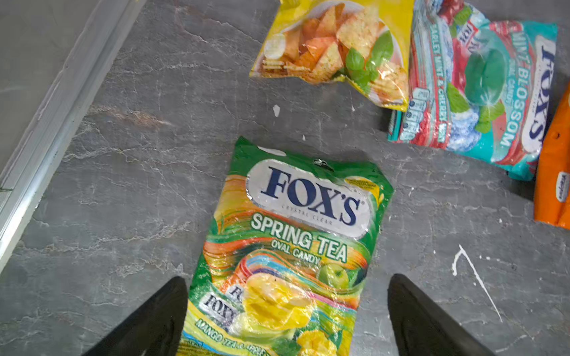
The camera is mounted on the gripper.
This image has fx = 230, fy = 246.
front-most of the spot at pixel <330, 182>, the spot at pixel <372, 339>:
the spot at pixel <330, 182>
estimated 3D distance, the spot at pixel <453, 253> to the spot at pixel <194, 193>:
9.2 in
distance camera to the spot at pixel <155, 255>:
7.5 in
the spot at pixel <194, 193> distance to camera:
7.7 in
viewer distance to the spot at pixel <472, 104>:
7.0 in
